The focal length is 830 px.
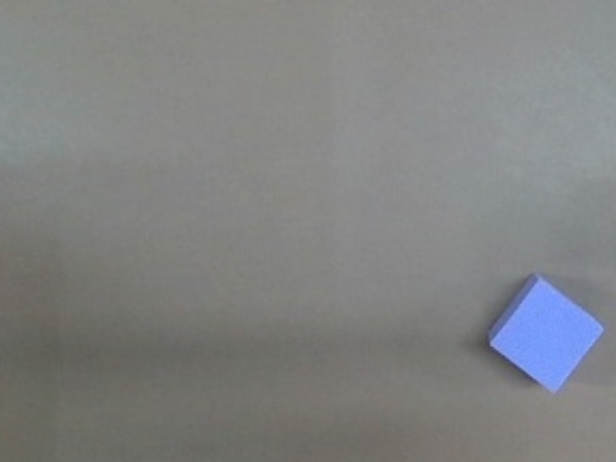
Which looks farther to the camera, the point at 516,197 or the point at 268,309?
the point at 268,309

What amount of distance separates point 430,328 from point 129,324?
0.801 ft

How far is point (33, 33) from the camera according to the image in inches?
27.80

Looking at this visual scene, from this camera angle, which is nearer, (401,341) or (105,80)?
(401,341)

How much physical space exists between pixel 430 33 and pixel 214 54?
0.555 feet

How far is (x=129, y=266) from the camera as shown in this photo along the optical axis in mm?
698

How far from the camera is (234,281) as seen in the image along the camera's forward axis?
680mm

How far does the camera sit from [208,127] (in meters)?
0.680

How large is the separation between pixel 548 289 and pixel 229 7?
0.328 metres

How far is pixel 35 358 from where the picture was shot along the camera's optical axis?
28.23 inches

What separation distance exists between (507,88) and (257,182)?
0.209 m

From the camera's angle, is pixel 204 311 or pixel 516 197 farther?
pixel 204 311

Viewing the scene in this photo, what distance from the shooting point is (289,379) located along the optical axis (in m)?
0.673

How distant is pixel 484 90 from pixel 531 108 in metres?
0.039

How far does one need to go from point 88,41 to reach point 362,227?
25.9cm

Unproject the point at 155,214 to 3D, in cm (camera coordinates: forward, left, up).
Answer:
(69.1, 11.8, 1.1)

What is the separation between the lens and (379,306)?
65.6cm

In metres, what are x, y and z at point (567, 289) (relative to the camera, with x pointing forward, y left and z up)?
(0.624, -0.203, -0.046)

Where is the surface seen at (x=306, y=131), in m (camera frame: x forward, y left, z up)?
(0.664, -0.002, 0.077)

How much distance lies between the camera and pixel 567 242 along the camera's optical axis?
62.3 centimetres

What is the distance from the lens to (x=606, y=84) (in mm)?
613
